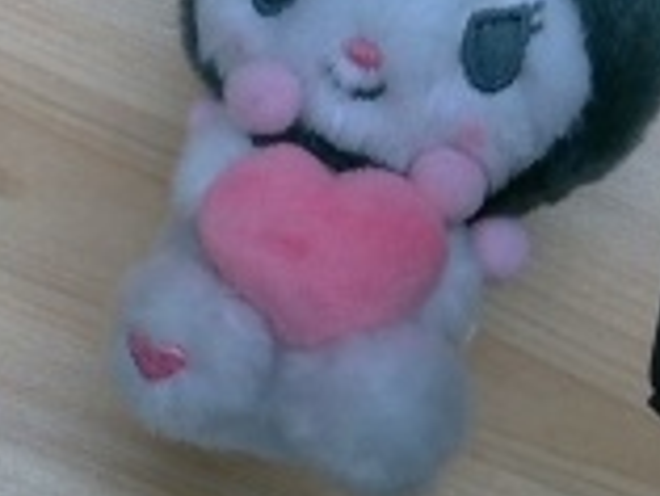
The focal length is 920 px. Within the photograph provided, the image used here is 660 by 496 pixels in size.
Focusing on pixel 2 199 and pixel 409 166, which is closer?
pixel 409 166

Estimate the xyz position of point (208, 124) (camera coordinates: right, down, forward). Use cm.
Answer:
(-1.8, -1.8, 12.9)

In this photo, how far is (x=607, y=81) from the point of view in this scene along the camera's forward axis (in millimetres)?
125

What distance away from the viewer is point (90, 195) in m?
0.158

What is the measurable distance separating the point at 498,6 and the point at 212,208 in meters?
0.045

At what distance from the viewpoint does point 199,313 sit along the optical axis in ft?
0.386

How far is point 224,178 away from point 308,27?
23mm

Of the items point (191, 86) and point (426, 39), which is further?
point (191, 86)

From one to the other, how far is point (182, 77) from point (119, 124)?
14mm

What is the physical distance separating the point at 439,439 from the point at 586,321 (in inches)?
2.44

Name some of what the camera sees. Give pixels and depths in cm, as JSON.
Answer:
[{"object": "small plush toy", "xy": [384, 81], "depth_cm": 12.1}]

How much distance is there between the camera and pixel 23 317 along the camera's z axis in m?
0.157

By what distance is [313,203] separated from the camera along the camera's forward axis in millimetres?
116

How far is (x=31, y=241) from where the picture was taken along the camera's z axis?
157mm

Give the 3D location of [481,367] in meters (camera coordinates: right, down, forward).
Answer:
(0.027, 0.021, 0.169)

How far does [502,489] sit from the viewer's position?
0.170m

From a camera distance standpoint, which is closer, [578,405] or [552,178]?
[552,178]

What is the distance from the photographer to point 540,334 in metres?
0.170
